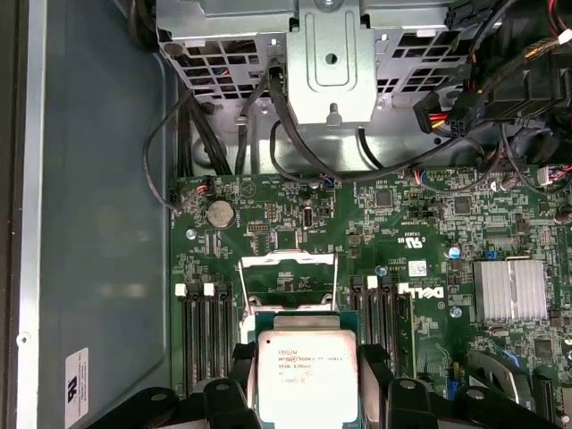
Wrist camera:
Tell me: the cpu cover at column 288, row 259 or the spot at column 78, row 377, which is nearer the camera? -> The spot at column 78, row 377.
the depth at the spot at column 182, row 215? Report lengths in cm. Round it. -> 27 cm.
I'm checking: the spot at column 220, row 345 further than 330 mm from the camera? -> No.
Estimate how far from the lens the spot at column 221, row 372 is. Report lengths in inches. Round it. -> 10 in.
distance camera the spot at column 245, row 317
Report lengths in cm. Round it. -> 26 cm.
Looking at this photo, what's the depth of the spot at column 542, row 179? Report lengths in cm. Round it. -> 26 cm.
